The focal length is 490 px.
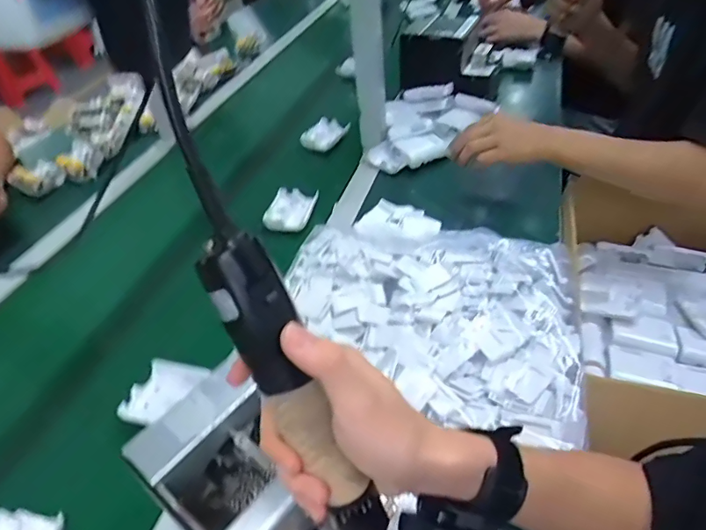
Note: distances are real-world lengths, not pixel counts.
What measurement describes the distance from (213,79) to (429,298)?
0.89m

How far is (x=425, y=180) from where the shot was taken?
867 mm

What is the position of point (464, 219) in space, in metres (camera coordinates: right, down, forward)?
(0.202, -0.082, 0.886)

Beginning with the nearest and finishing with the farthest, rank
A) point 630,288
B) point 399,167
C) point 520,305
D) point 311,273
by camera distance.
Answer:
point 520,305 → point 311,273 → point 630,288 → point 399,167

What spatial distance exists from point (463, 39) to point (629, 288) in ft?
1.69

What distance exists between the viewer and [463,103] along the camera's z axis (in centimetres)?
92.0

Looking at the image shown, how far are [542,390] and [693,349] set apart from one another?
331 millimetres

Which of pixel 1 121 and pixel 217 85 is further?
pixel 1 121

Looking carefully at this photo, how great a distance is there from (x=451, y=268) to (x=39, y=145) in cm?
91.8

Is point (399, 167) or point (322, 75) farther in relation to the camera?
point (322, 75)

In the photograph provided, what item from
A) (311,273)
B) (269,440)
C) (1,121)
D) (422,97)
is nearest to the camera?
(269,440)

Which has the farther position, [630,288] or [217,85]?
[217,85]

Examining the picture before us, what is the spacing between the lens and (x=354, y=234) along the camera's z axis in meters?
0.70

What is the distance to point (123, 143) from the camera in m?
1.00

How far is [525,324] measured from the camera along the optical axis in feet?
1.68

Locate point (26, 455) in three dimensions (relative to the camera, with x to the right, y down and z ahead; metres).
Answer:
(-0.416, 0.243, 0.625)

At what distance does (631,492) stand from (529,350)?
16.9 cm

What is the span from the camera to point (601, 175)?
669mm

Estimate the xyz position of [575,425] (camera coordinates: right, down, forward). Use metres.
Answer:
(0.196, 0.141, 0.431)

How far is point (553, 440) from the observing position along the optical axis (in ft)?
1.39

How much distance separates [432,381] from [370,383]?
232 millimetres

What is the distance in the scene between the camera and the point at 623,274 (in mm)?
760

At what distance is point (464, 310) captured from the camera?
1.822 feet
